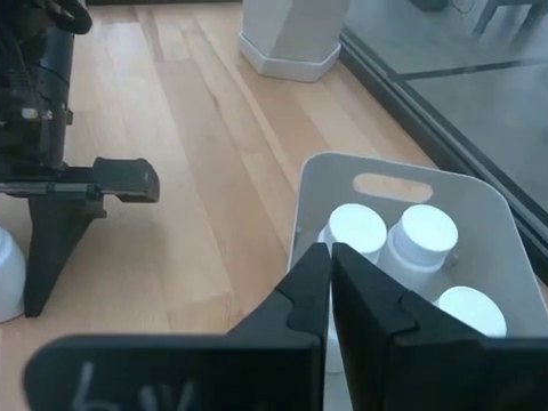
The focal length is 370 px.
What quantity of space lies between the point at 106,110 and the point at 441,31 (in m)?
3.215

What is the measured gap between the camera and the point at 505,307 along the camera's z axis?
0.212 meters

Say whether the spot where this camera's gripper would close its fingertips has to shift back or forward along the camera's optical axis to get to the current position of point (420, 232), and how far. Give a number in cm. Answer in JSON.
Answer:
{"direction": "forward", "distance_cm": 11.7}

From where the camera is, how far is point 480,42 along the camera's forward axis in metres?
2.842

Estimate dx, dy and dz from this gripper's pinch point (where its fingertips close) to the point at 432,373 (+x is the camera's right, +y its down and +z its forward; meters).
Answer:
(0.004, 0.003, -0.063)

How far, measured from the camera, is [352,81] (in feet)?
1.549

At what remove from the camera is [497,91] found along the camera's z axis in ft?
7.818

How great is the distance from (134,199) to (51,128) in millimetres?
65

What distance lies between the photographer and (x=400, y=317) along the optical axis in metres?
0.063

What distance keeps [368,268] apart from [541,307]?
0.161 meters

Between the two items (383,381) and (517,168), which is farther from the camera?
(517,168)

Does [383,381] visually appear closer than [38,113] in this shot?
Yes

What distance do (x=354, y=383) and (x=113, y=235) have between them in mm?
246

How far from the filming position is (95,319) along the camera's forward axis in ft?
0.796

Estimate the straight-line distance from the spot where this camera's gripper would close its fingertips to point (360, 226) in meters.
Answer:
0.120

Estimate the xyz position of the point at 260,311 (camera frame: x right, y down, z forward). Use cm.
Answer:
(-0.2, 1.9, 6.7)

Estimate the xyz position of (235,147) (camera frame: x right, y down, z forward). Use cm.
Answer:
(-3.7, -5.6, 36.6)

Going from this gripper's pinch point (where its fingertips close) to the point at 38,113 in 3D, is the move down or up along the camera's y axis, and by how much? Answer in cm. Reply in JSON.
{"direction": "up", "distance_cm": 7.2}

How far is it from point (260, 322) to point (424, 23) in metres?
3.504

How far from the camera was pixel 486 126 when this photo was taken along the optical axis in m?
2.101

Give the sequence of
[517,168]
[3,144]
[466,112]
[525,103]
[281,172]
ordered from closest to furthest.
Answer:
[3,144] → [281,172] → [517,168] → [466,112] → [525,103]

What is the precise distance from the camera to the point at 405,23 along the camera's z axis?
2925 mm

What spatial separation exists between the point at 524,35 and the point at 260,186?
3712mm

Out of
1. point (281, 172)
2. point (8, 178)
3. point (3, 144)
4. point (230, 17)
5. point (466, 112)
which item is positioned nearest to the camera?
point (3, 144)

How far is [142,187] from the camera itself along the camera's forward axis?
250 mm

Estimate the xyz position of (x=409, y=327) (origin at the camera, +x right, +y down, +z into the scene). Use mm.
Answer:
(23, 20, 60)

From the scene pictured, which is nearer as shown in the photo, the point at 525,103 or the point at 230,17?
the point at 230,17
